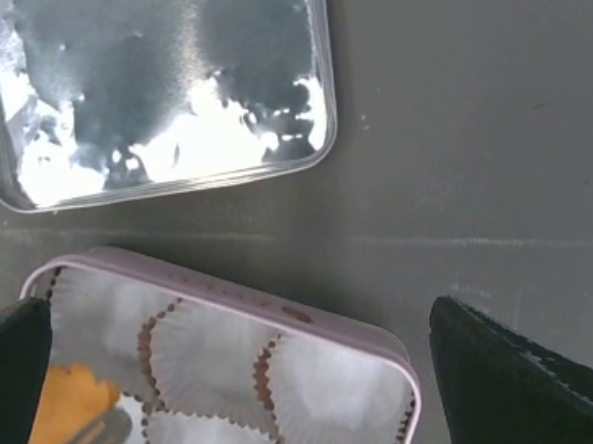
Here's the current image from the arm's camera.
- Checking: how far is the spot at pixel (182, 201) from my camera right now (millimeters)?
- About 330 millimeters.
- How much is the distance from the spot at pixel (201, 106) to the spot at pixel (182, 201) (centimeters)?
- I'd say 5.0 centimeters.
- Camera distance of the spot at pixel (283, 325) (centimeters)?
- Maybe 27.3 centimeters.
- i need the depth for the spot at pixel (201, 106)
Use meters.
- 0.326 meters, roughly.
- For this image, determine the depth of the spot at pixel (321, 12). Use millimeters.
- About 317 millimeters.
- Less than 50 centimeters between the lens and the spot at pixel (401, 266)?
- Yes.
